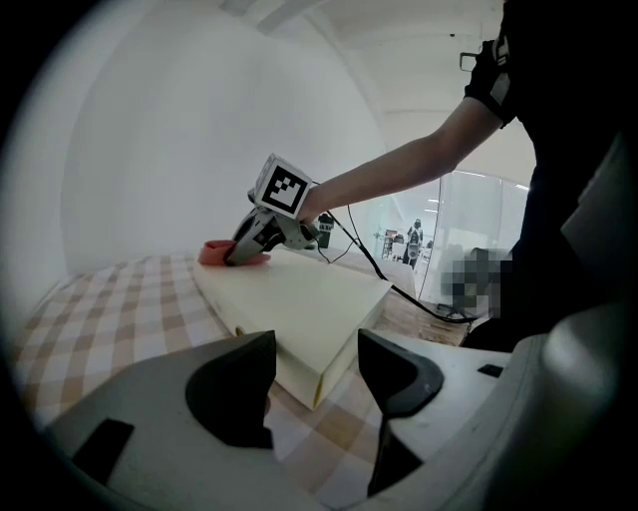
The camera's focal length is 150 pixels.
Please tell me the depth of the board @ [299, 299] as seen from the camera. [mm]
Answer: roughly 143 mm
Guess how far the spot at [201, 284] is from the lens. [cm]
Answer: roughly 22.7 cm
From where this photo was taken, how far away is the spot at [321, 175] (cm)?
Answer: roughly 90.3 cm
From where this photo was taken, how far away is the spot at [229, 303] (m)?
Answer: roughly 0.129 m
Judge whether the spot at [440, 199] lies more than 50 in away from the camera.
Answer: yes
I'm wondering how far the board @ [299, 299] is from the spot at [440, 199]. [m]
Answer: roughly 3.034 m
